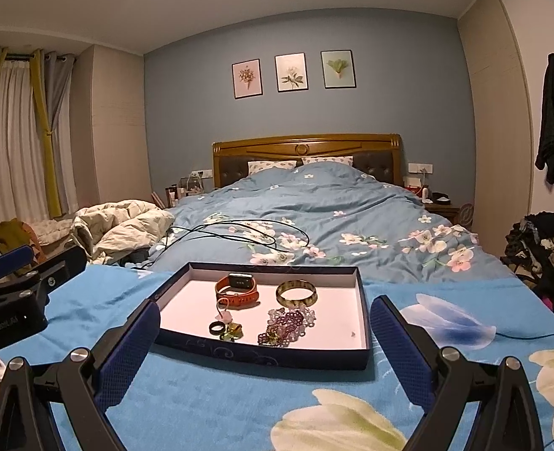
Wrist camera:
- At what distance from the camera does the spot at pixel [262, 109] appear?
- roughly 237 cm
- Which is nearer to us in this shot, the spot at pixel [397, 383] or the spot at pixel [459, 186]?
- the spot at pixel [397, 383]
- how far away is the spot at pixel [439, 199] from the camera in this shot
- roughly 204 cm
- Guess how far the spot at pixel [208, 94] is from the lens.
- roughly 245 cm
